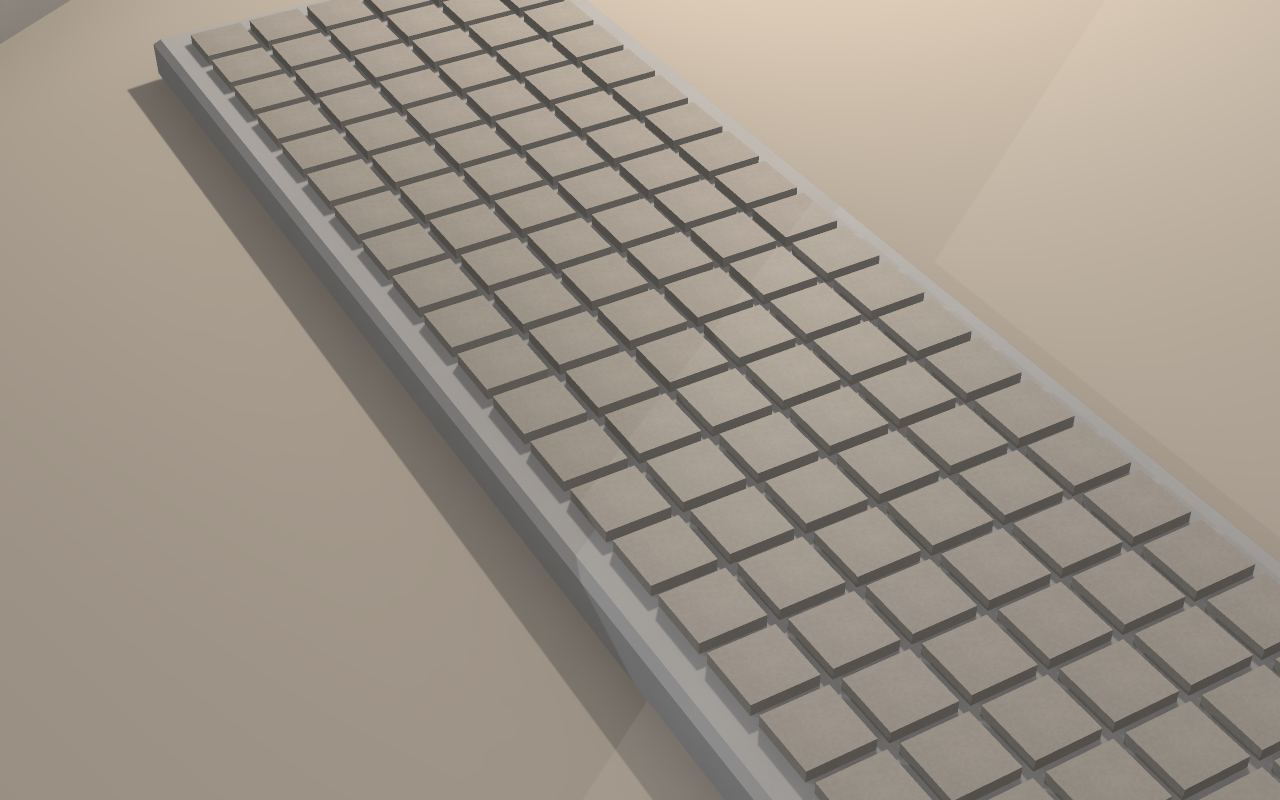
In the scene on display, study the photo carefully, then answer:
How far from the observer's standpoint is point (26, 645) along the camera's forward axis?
15.72 inches

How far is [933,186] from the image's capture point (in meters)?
0.54

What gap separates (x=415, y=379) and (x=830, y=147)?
16.7cm

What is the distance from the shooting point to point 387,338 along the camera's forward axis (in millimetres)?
465

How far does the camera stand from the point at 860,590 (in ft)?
1.28

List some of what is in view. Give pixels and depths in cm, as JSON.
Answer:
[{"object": "keyboard", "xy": [747, 420], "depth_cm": 43.3}]

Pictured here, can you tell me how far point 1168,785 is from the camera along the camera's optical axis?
34.9cm

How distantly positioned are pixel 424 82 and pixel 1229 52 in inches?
10.06

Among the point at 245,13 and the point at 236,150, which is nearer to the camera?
the point at 236,150

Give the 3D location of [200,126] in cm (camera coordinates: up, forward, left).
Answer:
(8.2, 56.7, 13.1)

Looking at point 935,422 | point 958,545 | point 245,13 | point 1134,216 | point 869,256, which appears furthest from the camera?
point 245,13

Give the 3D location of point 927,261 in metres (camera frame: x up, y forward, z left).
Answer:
(0.037, 0.511, -0.077)

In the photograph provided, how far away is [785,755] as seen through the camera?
1.163 feet

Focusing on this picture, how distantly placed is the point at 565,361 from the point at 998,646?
129 mm

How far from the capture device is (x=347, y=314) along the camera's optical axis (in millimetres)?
489

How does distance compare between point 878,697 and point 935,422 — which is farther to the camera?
point 935,422

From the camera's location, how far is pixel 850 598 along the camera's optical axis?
384 millimetres

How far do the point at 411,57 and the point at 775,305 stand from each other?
165 mm
